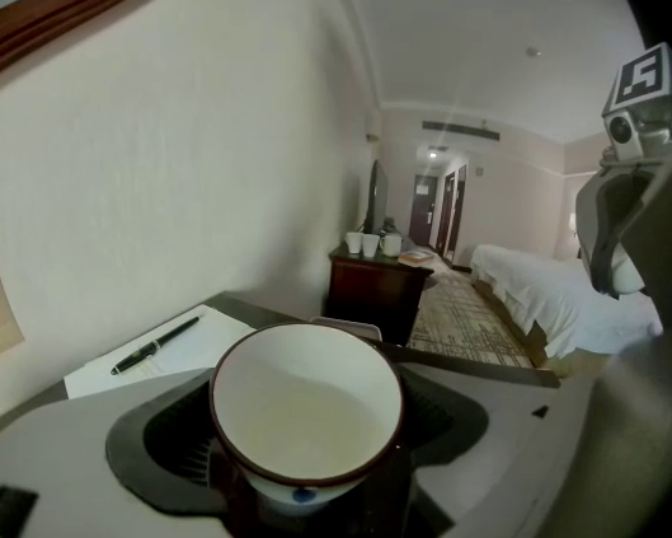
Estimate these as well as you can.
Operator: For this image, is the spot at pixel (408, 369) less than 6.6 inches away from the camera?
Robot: Yes.
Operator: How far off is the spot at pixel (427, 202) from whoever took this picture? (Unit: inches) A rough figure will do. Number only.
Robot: 148
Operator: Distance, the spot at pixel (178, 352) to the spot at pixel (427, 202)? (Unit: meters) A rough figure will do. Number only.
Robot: 4.42
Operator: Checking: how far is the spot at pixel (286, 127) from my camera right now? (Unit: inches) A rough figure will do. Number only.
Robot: 17
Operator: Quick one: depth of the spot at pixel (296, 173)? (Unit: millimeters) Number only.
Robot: 521
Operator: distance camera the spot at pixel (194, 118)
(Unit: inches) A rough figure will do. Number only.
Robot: 8
